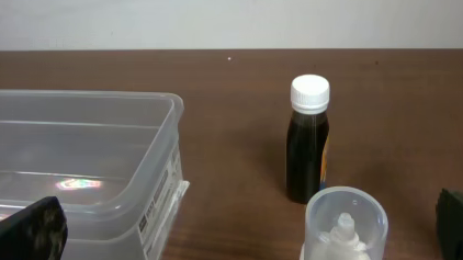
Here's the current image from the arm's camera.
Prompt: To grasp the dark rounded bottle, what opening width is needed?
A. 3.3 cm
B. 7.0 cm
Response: A

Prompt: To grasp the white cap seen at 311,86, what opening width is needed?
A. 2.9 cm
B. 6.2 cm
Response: A

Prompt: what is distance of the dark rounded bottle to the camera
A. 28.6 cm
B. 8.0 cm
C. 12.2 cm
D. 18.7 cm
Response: A

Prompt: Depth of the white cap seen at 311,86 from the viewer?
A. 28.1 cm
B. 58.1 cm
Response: A

